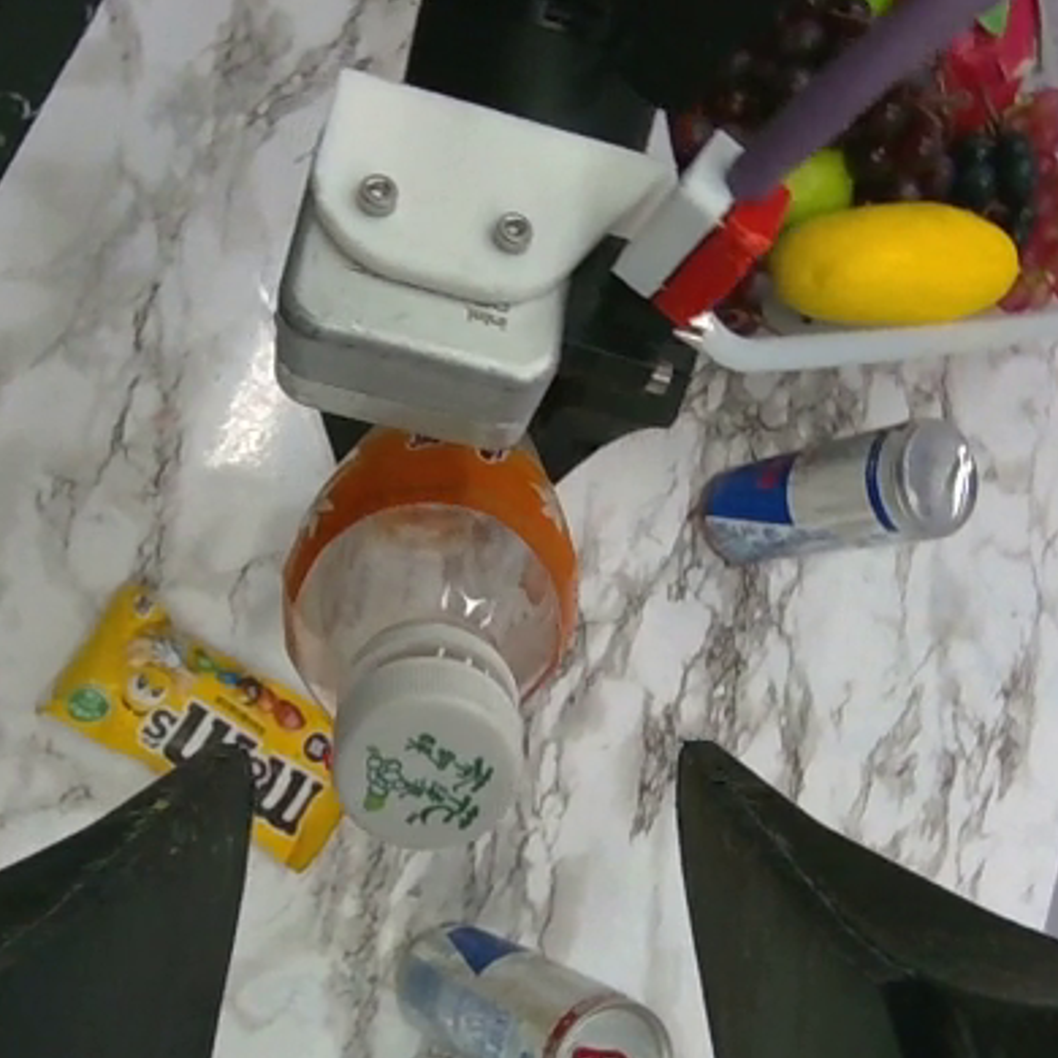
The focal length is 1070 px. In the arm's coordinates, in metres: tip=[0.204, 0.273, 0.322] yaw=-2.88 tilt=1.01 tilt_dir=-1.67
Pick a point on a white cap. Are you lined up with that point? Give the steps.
White cap: at (427, 725)
Spot straight below the gripper: (422, 764)
Error right in the picture ~ 0.000 m
Error up in the picture ~ 0.006 m
Picture right, in the arm's axes = (cos(yaw), sin(yaw)) = (cos(-2.88), sin(-2.88)) = (-0.966, -0.259)
Picture up, in the arm's axes = (-sin(yaw), cos(yaw)) = (0.259, -0.966)
Move = error right * picture right + error up * picture up = 0.000 * (-0.966, -0.259) + 0.006 * (0.259, -0.966) = (0.002, -0.006) m
Goal = tip + move = (0.204, 0.273) + (0.002, -0.006) = (0.206, 0.267) m
Length of the move = sqrt(0.002**2 + (-0.006)**2) = 0.006 m
Lined up (within 0.02 m)? 0.006 < 0.02, so yes
